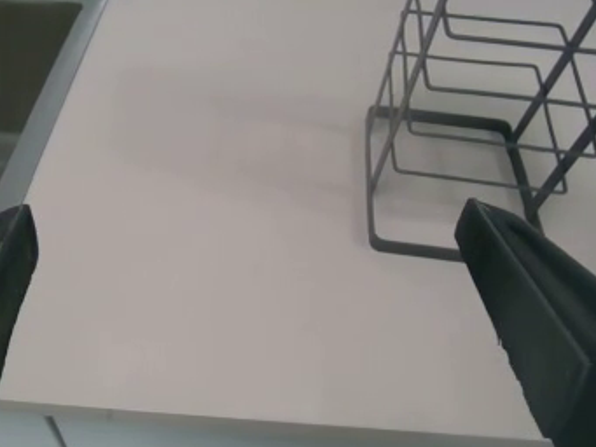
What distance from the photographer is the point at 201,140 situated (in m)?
0.47

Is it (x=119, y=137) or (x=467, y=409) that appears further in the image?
(x=119, y=137)

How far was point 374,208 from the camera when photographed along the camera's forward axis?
17.31 inches

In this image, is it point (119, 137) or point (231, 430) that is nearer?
point (231, 430)

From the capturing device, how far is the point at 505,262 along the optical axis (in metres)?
0.11

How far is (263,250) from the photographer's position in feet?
1.31

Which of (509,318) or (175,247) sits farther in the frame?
(175,247)

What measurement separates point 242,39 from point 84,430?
1.340ft

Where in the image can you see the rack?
(525, 84)

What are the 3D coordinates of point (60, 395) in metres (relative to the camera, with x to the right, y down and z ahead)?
(-0.136, 0.099, 0.306)

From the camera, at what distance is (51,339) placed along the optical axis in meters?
0.33

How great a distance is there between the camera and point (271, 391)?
1.082 feet

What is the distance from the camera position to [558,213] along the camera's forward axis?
0.47 m

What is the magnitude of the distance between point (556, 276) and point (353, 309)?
27.5 cm

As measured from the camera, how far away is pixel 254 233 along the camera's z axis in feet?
1.34

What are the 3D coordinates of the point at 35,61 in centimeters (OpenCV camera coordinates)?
(-30.9, -19.2, 64.1)

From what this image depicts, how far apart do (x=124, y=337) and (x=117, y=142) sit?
18.6 cm

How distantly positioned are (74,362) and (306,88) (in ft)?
1.09
